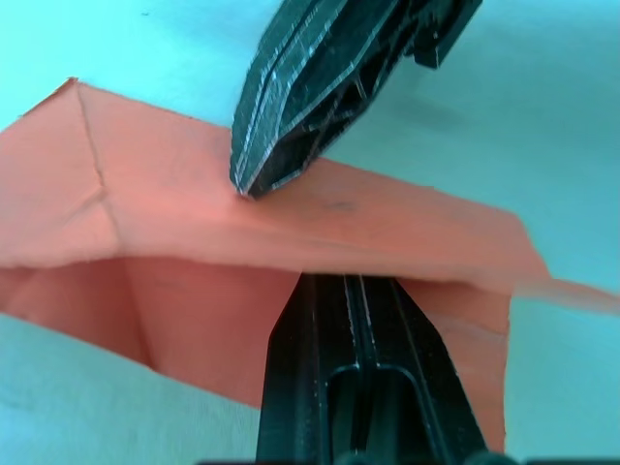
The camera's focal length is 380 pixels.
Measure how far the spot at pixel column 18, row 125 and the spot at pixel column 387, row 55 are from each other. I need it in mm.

Roughly 106 mm in a straight line.

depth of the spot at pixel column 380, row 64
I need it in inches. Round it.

About 3 in from the camera.

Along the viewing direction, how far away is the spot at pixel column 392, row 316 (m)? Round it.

It's 0.07 m away.

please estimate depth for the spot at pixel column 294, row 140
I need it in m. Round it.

The spot at pixel column 294, row 140 sits about 0.09 m away.

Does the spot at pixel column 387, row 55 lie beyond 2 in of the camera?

yes

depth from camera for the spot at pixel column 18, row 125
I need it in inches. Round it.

Around 4 in.

